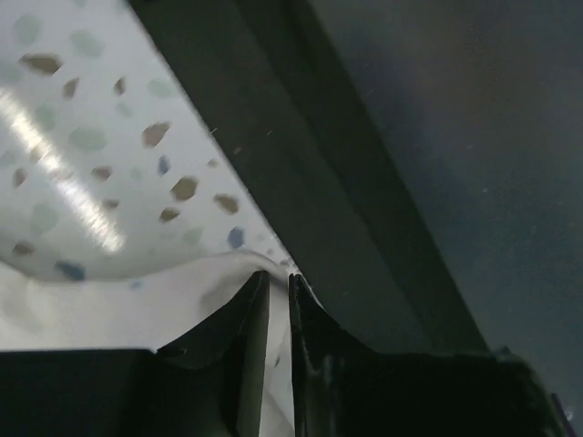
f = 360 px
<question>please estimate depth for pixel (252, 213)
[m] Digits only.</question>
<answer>0.259</answer>
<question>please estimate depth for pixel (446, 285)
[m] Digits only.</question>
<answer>0.308</answer>
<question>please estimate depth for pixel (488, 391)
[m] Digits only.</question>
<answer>0.032</answer>
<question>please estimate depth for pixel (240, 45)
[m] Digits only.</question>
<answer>0.244</answer>
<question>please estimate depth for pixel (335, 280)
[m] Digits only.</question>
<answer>0.279</answer>
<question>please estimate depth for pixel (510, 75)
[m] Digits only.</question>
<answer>0.312</answer>
